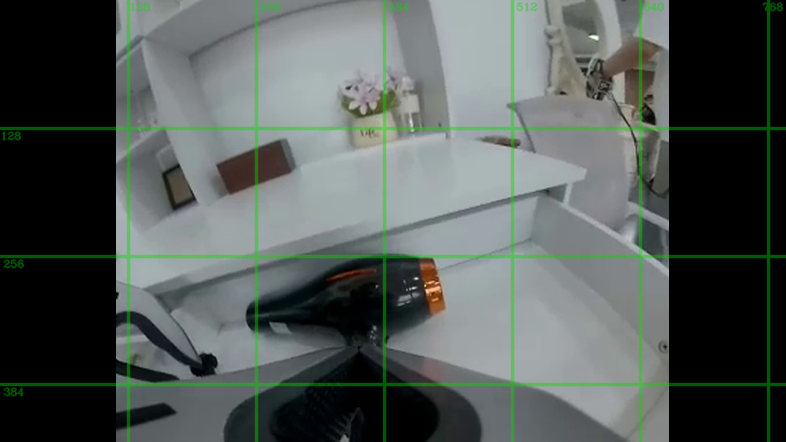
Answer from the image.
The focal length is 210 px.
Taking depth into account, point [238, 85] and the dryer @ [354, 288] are 780 mm apart.
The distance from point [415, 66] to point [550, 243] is 616 mm.
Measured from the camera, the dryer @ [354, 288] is 178 mm away.
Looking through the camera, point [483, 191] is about 218 mm away.
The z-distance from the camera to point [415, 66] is 589 mm.
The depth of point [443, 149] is 432 mm.
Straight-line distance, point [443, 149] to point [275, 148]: 429 mm.
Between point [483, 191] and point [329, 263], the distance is 195 mm.
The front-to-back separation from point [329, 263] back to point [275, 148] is 258 mm.
